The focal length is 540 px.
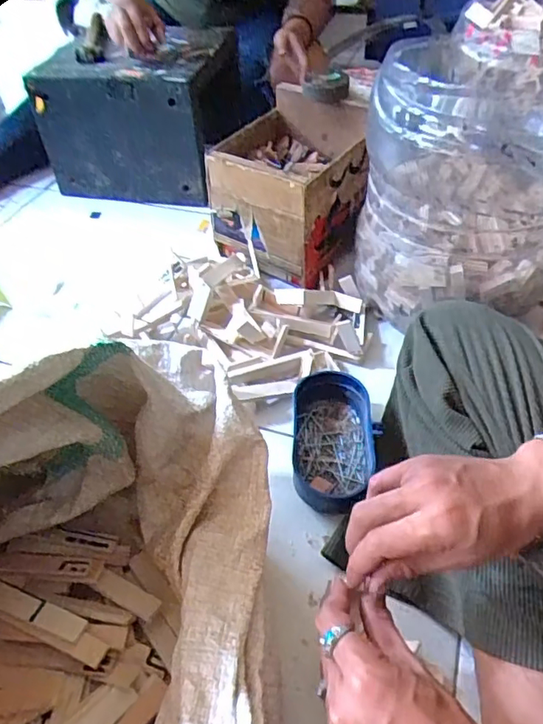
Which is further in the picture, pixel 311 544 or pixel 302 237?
pixel 302 237

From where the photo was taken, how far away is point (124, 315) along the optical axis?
27.35 inches

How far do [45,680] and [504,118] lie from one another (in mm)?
742

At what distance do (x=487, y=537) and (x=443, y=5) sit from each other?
3.688 ft

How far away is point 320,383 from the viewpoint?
0.617 m

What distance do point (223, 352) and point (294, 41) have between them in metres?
0.562

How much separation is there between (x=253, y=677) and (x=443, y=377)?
29.8 centimetres

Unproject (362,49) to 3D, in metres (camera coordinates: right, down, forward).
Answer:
(0.203, -0.696, 1.213)

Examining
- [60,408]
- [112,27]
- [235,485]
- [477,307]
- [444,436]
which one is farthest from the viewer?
[112,27]

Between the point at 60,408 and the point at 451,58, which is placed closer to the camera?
the point at 60,408

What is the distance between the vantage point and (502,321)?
54.5cm

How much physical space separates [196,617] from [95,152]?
2.478ft

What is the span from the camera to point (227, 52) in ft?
2.959

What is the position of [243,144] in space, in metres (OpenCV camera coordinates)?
(-0.038, -0.292, 0.729)

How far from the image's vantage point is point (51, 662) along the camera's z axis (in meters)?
0.432

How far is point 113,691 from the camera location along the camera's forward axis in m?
0.415

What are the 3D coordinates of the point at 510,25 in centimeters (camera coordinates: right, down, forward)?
(28.5, -40.2, 65.0)

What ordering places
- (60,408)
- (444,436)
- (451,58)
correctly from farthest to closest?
1. (451,58)
2. (444,436)
3. (60,408)

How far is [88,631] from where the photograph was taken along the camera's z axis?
43.6 cm

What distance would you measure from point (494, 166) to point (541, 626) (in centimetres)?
51.9

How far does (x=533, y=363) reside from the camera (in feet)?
1.633

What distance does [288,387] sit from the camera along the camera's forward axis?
2.093 feet

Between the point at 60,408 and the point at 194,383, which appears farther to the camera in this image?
the point at 194,383
